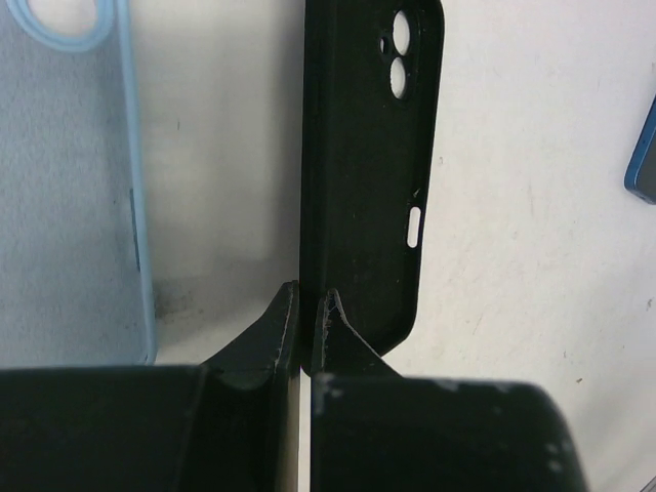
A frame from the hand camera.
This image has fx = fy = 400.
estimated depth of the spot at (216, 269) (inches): 6.1
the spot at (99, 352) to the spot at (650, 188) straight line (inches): 15.2
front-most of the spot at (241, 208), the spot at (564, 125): spot at (241, 208)
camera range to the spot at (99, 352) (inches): 5.5
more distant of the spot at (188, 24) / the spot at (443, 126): spot at (443, 126)
